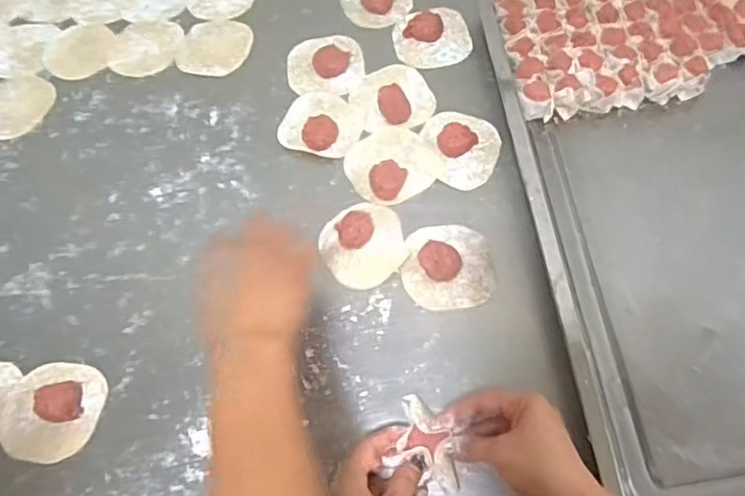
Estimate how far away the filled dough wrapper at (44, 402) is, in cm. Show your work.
Edge pixels: (2, 413), (102, 413)
Physical size ≈ 8.3 cm
Size in pixels = 102 - 2 = 100 px
Focal length ≈ 630 px
Depth = focal length · physical size / size in pixels = 630 · 8.3 / 100 = 52.3 cm
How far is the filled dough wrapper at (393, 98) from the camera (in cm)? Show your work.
Edge pixels: (364, 129), (434, 94)
Physical size ≈ 8.0 cm
Size in pixels = √((434 - 364)² + (129 - 94)²) = 78 px
Depth = focal length · physical size / size in pixels = 630 · 8.0 / 78 = 64.6 cm
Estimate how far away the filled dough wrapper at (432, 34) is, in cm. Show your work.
Edge pixels: (392, 38), (472, 38)
Physical size ≈ 8.7 cm
Size in pixels = 472 - 392 = 80 px
Depth = focal length · physical size / size in pixels = 630 · 8.7 / 80 = 68.5 cm
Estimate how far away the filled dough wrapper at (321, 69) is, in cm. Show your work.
Edge pixels: (286, 66), (364, 66)
Physical size ≈ 8.4 cm
Size in pixels = 364 - 286 = 78 px
Depth = focal length · physical size / size in pixels = 630 · 8.4 / 78 = 67.8 cm
